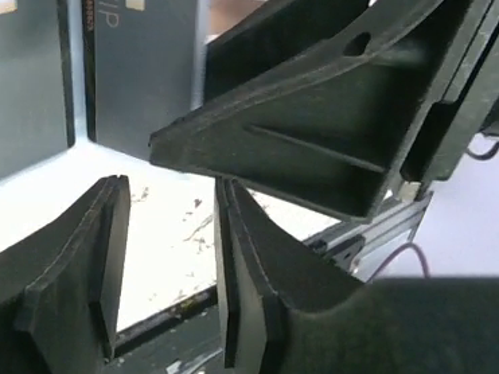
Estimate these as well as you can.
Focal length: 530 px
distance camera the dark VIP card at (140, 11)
0.206 m
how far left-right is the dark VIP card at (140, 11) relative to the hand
left 0.014 m
